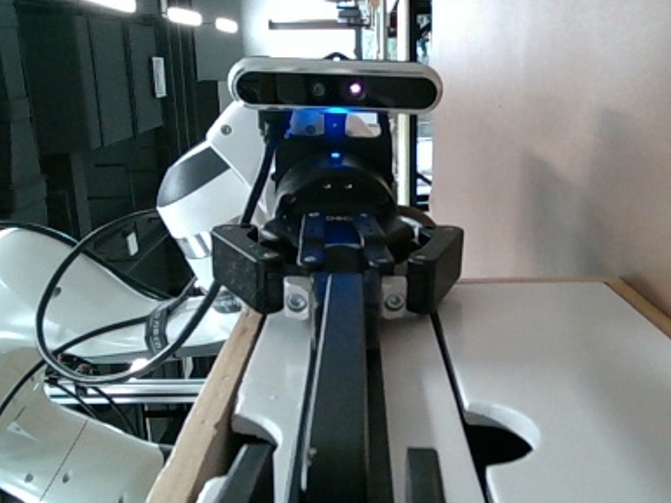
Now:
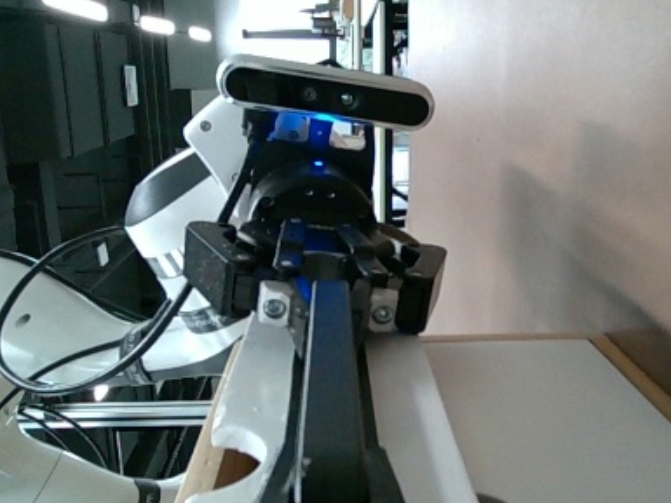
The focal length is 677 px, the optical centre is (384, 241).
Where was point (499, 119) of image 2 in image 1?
[519, 85]
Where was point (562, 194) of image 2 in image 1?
[580, 151]
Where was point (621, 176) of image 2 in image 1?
[638, 124]
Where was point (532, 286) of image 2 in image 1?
[551, 248]
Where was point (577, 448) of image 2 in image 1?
[588, 380]
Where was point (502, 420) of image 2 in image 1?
[513, 356]
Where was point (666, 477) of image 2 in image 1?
out of view
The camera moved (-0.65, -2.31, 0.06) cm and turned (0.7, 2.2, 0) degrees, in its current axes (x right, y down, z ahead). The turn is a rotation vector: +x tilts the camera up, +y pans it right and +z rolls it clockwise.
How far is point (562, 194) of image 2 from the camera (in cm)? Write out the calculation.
In image 1: (580, 151)
Lens distortion: small
With the camera's turn undone = (580, 151) rotated by (-0.7, -2.2, 0) degrees = (552, 160)
Shift in y = 160 - 194 = -34 px
Pixels from centre = 160 - 241 = -81 px
Depth = (focal length * move down - pixels from centre * move ahead) / shift = (677 * (-2.31) - (-81) * 0.06) / (-34) = (-1563.87 - (-4.86)) / (-34) = -1559.01 / (-34) = 45.9 cm
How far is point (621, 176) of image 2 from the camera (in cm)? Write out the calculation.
In image 1: (638, 124)
Lens distortion: small
With the camera's turn undone = (638, 124) rotated by (-0.7, -2.2, 0) degrees = (608, 134)
Shift in y = 134 - 176 = -42 px
Pixels from centre = 134 - 241 = -107 px
Depth = (focal length * move down - pixels from centre * move ahead) / shift = (677 * (-2.31) - (-107) * 0.06) / (-42) = (-1563.87 - (-6.42)) / (-42) = -1557.45 / (-42) = 37.1 cm
